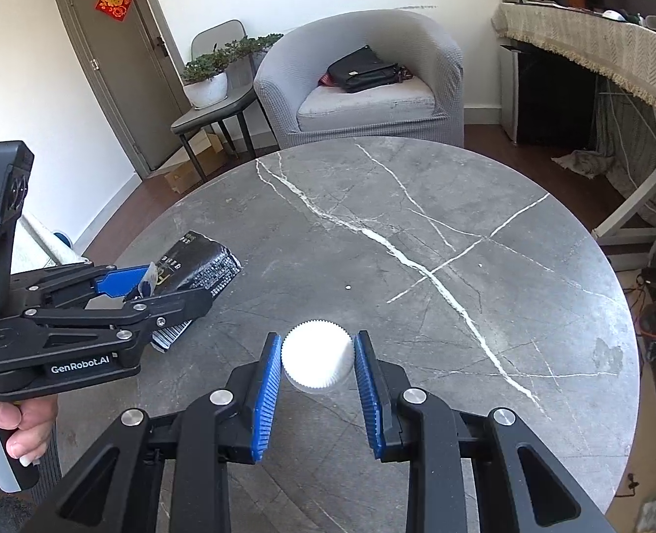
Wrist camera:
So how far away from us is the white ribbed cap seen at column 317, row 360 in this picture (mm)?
Around 115 millimeters.

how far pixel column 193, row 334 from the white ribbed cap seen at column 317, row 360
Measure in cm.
I'd say 12.7 centimeters.

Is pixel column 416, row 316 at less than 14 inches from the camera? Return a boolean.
True

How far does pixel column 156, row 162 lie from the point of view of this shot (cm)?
I'd say 214.7 centimeters.

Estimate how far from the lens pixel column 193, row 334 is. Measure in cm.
Roughly 20.1 centimeters.

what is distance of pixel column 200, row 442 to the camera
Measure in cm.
Roughly 5.8 centimeters from the viewpoint.

